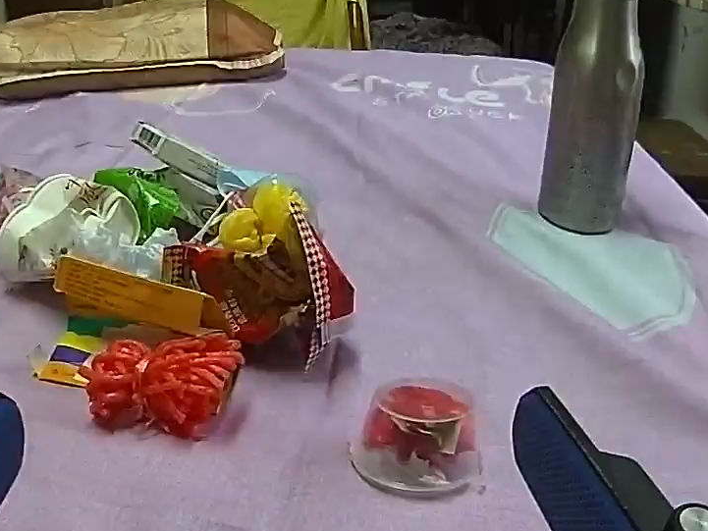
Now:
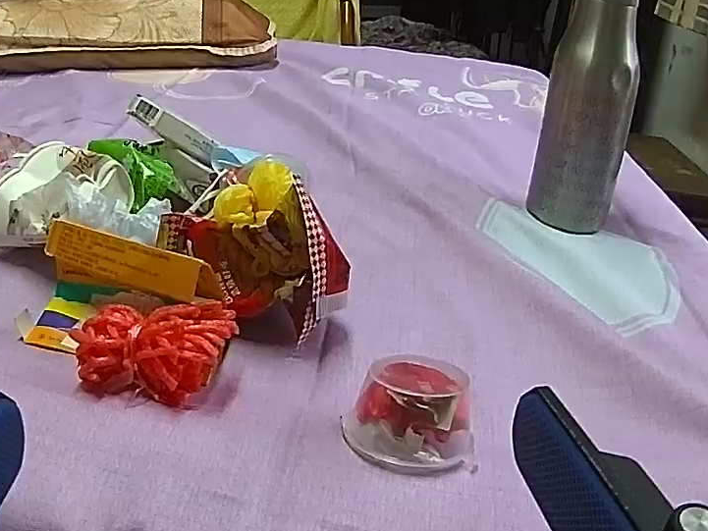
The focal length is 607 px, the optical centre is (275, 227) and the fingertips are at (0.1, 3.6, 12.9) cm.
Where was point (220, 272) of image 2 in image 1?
[225, 301]
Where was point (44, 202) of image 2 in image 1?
[52, 237]
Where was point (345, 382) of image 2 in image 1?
[354, 405]
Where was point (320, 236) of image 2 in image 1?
[321, 261]
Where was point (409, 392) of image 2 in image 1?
[412, 418]
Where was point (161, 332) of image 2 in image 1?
[167, 366]
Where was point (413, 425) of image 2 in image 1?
[418, 450]
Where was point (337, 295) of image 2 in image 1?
[343, 318]
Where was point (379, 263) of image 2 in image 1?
[389, 278]
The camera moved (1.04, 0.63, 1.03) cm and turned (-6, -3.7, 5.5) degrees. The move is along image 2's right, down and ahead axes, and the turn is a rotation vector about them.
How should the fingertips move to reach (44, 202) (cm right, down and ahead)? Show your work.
Same point in image 1: (52, 237)
Lens distortion: too large to triangulate
Depth ≈ 35.1 cm
Right of the camera ≈ -14.1 cm
Down from the camera ≈ -1.5 cm
From the fingertips = (right, down, depth) − fingertips = (-14.1, -1.5, 35.1) − (0.1, 3.6, 12.9) = (-14.2, -5.1, 22.2) cm
If I closed now, would that point be between the fingertips? no
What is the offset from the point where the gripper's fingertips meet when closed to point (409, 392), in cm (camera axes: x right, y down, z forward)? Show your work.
Same point in image 1: (412, 418)
Lens distortion: too large to triangulate
Depth ≈ 21.7 cm
Right of the camera ≈ 5.0 cm
Down from the camera ≈ 6.2 cm
From the fingertips = (right, down, depth) − fingertips = (5.0, 6.2, 21.7) − (0.1, 3.6, 12.9) = (4.9, 2.6, 8.8) cm
If I closed now, would that point be between the fingertips? no
